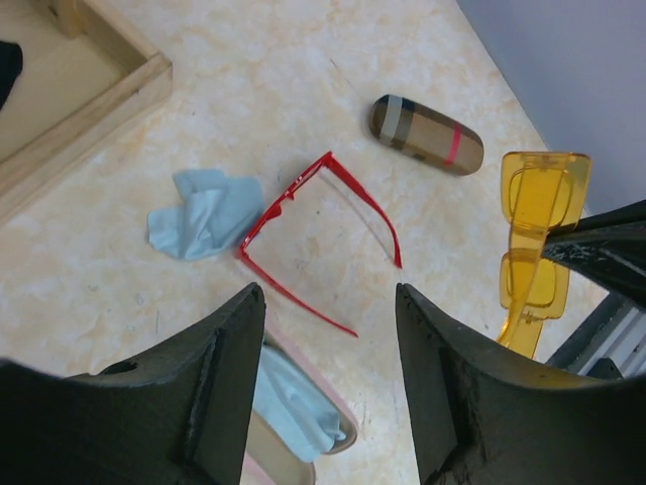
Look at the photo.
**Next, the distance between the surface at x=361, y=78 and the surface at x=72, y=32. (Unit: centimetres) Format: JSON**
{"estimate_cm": 31.6}

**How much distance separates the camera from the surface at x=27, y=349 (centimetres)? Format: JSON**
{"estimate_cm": 30.8}

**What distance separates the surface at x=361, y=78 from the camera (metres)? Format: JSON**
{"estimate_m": 0.503}

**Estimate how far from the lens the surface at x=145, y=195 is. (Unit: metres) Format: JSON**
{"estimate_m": 0.370}

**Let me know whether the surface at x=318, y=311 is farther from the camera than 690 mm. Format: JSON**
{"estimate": false}

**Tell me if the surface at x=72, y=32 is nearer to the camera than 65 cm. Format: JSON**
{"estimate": true}

